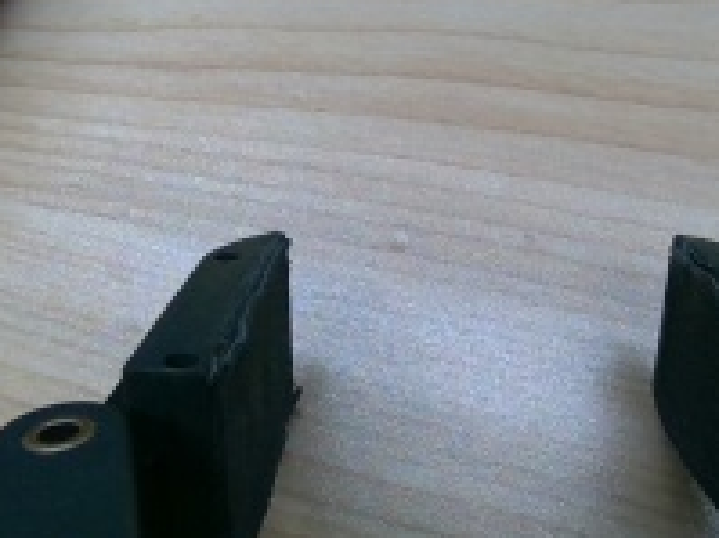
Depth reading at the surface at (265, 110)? around 5.3 inches
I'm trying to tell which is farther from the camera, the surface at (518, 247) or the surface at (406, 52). the surface at (406, 52)
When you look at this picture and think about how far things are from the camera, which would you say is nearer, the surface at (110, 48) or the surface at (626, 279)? the surface at (626, 279)
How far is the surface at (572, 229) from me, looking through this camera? around 4.7 inches
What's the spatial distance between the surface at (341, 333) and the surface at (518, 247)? around 1.2 inches
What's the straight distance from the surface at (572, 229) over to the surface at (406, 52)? around 1.8 inches
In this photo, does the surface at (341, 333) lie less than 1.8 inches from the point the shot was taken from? nope
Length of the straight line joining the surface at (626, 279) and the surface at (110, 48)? around 3.9 inches
